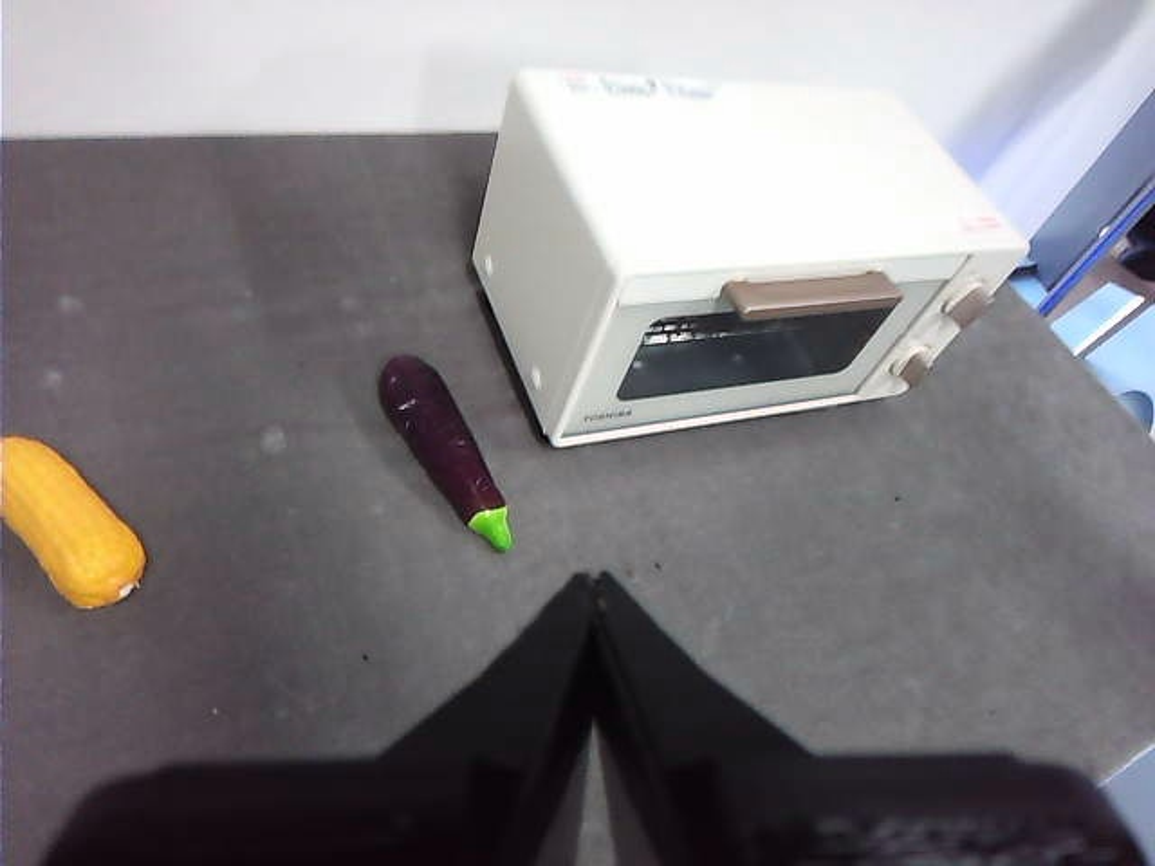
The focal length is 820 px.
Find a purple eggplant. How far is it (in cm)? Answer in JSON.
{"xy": [419, 405], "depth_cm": 58.1}
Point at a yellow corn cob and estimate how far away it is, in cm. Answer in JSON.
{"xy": [91, 554], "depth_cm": 45.2}
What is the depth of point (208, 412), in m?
0.573
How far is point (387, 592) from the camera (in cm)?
52.8
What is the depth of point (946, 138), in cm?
125.9
